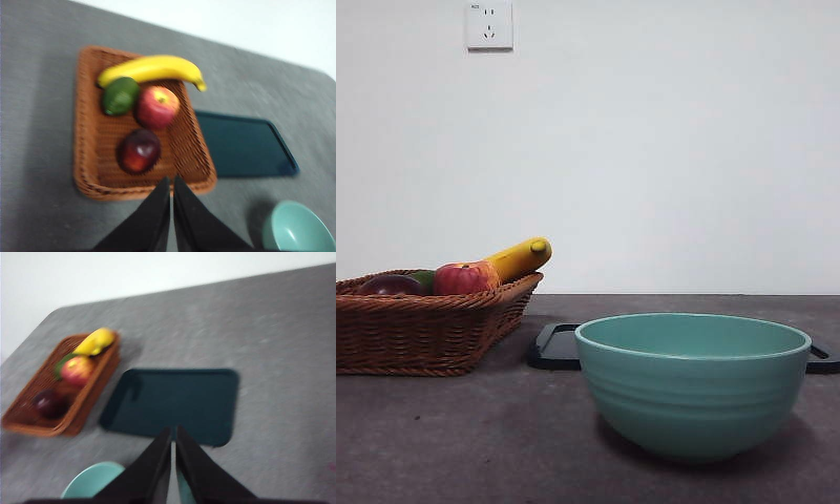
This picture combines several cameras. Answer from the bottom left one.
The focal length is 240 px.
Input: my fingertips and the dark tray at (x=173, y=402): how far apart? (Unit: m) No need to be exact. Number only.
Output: 0.34
